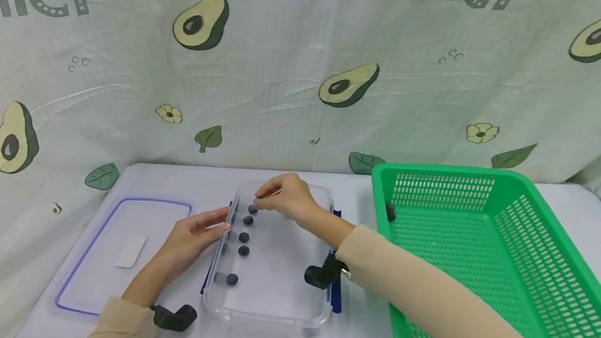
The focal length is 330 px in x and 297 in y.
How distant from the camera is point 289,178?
1.754 feet

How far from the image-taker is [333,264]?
1.501ft

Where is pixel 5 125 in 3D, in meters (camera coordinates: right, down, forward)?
(-0.402, -0.064, 0.414)

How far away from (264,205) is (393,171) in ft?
0.849

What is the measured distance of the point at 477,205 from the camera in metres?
0.670

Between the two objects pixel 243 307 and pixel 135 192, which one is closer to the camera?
pixel 243 307

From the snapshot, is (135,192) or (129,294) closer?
(129,294)

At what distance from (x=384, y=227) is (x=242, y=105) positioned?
340 millimetres

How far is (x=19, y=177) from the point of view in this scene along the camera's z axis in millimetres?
448

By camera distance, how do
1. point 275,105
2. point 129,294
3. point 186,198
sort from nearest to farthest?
1. point 129,294
2. point 275,105
3. point 186,198

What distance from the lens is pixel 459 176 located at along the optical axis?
0.639 m

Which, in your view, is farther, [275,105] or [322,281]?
[275,105]

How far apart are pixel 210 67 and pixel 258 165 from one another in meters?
0.279

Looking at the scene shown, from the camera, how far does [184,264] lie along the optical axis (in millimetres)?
499

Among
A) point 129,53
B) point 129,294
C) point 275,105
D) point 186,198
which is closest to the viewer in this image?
point 129,294

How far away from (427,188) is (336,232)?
0.921ft

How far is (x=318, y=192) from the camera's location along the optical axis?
601 mm

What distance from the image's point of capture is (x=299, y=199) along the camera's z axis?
49.2 cm

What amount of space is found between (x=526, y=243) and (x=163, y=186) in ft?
2.194

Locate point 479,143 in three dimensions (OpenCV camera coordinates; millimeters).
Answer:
(346, -57, 681)

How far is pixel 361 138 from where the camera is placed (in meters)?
0.673

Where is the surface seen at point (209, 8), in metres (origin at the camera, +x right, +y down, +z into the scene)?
(-0.140, -0.275, 0.481)

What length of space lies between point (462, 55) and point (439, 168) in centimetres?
22.5
